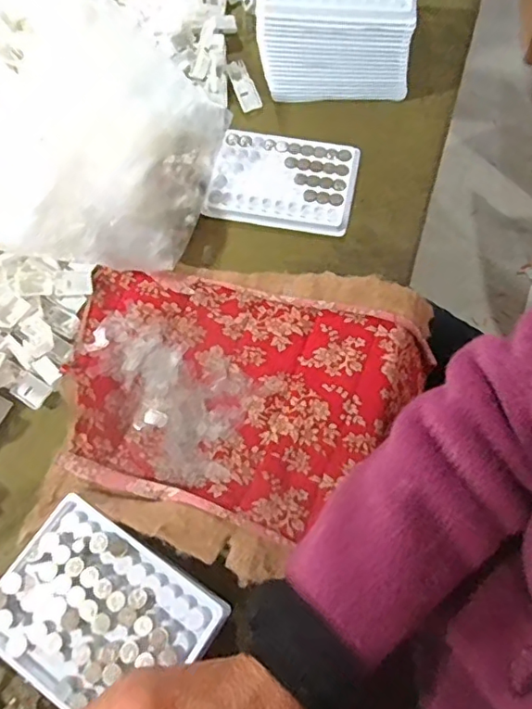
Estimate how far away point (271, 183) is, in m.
0.48
